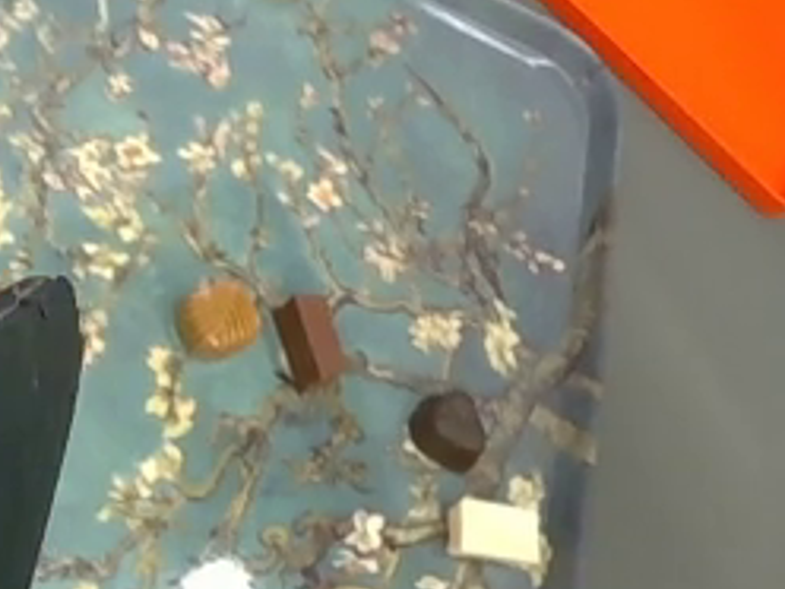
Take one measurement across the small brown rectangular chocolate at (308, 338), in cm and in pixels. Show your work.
Physical size ≈ 3.5 cm
Edge pixels: (295, 296), (322, 380)
Apparent size = √((322 - 295)² + (380 - 296)²) = 88 px
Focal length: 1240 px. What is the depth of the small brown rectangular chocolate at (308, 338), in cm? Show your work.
Depth = focal length × physical size / apparent size = 1240 × 3.5 / 88 = 49.3 cm
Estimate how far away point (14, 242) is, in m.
0.47
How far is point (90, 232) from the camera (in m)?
0.49
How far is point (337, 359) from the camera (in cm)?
49.2
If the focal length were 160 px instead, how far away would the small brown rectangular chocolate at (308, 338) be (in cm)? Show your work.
Depth = focal length × physical size / apparent size = 160 × 3.5 / 88 = 6.4 cm
